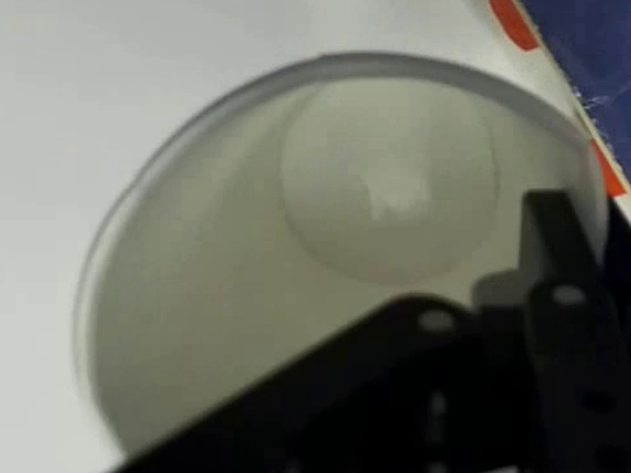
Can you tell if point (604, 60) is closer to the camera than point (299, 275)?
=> no
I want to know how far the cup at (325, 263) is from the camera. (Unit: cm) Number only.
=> 24.6
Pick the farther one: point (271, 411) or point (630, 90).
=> point (630, 90)
